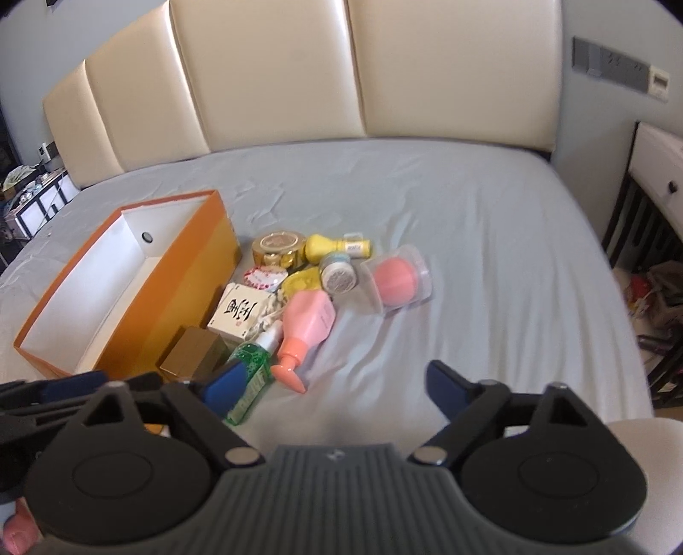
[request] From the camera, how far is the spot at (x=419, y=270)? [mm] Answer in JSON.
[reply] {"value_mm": 319}
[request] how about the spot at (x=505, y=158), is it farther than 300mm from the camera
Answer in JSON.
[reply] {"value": true}
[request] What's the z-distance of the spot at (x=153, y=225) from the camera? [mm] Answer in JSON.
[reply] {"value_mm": 447}
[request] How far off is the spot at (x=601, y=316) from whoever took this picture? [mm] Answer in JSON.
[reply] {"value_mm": 279}
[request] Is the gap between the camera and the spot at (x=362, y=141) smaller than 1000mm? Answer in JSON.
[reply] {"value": true}
